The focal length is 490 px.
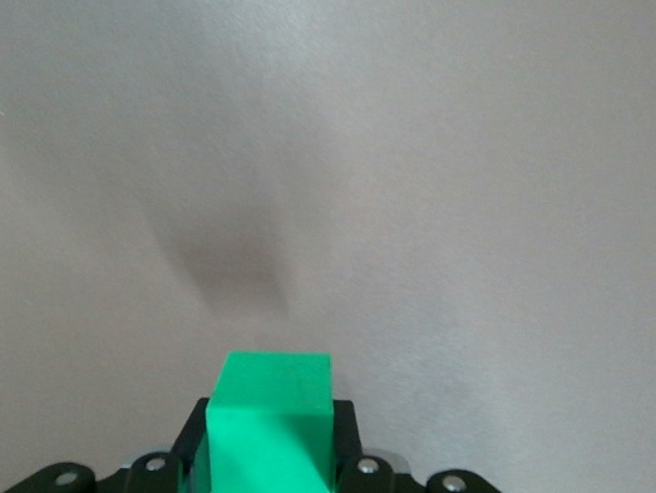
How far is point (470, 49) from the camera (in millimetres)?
203

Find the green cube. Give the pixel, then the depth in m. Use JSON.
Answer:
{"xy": [271, 433], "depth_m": 0.127}

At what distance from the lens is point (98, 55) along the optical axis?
19.8 cm

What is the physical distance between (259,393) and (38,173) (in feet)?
0.475

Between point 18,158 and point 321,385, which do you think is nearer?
point 321,385

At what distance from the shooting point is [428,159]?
0.691 ft

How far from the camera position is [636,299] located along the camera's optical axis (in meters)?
0.233

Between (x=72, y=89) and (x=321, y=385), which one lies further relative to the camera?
(x=72, y=89)

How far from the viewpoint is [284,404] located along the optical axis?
0.427 ft

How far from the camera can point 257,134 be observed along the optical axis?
20.5cm

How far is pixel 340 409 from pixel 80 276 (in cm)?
13.4

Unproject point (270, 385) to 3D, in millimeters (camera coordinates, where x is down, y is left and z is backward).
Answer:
(41, 17, -140)

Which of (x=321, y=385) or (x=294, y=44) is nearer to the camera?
(x=321, y=385)

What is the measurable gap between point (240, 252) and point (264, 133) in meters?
0.052

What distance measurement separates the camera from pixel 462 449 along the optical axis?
237 millimetres

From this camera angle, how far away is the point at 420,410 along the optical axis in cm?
23.0

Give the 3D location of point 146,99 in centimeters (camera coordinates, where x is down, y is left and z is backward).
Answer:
(-6.1, 7.6, -20.2)

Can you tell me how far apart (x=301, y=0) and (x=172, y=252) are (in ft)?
0.386
